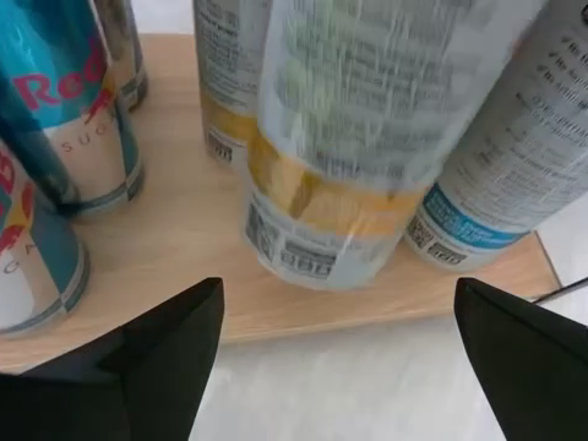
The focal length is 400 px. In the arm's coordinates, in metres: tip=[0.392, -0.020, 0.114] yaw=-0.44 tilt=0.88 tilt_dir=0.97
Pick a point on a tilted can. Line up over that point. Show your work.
Tilted can: at (326, 172)
Where the gripper would land: (278, 371)
Gap right in the image ≈ -0.007 m, ignoring height (the point only appears right of the landing spot because of the viewpoint)
Gap up in the image ≈ 0.024 m
Image right, in the arm's axes = (cos(yaw), sin(yaw)) = (cos(-0.44), sin(-0.44)) = (0.905, -0.426)
Image up, in the arm's axes = (-sin(yaw), cos(yaw)) = (0.426, 0.905)
Move = gap right × image right + gap up × image up = -0.007 × (0.905, -0.426) + 0.024 × (0.426, 0.905) = (0.004, 0.025) m
Target = tip + move = (0.392, -0.020) + (0.004, 0.025) = (0.396, 0.005) m
Length of the move = √(0.004² + 0.025²) = 0.025 m
Lined up before moving (within 0.02 m)? 0.025 ≥ 0.02, so no
